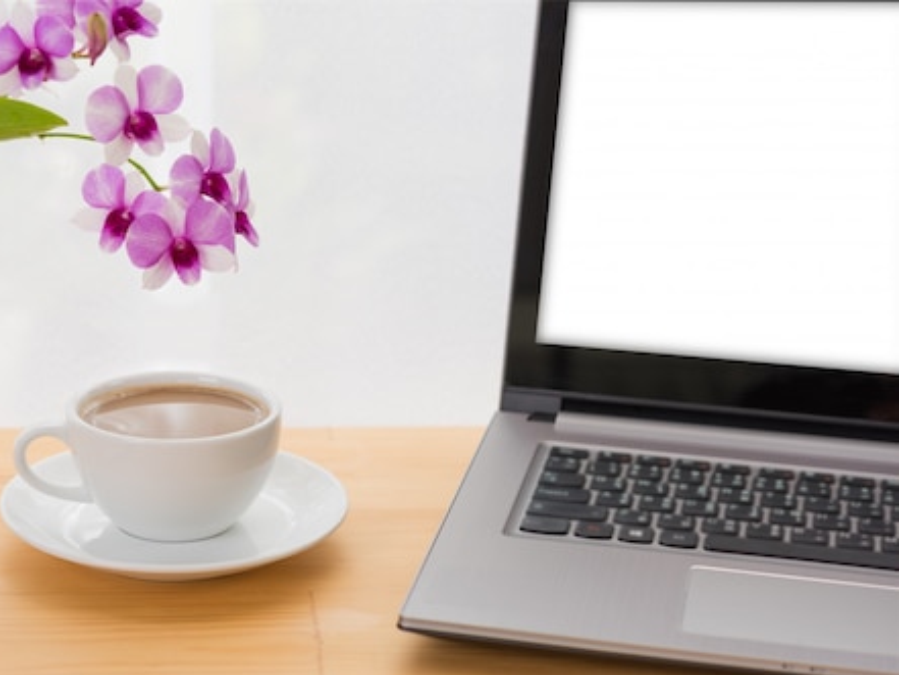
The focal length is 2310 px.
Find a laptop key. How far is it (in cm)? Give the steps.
Position in the image: (565, 510)
Endpoints: (526, 508), (606, 514)
Span in the image = √((606 - 526)² + (514 - 508)²) = 80 px
Actual span ≈ 3.5 cm
Distance = focal length · actual span / span in the image = 2310 · 3.5 / 80 = 101.1 cm
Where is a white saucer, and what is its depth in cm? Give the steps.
Position in the image: (229, 551)
Endpoints: (13, 531), (343, 514)
Span in the image = √((343 - 13)² + (531 - 514)²) = 330 px
Actual span ≈ 14.7 cm
Distance = focal length · actual span / span in the image = 2310 · 14.7 / 330 = 102.9 cm
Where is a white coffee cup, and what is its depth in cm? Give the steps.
Position in the image: (164, 451)
Endpoints: (13, 459), (278, 445)
Span in the image = √((278 - 13)² + (459 - 445)²) = 265 px
Actual span ≈ 11.5 cm
Distance = focal length · actual span / span in the image = 2310 · 11.5 / 265 = 100.2 cm
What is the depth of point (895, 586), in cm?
94.4
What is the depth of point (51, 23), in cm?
94.9
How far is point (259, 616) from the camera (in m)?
0.97
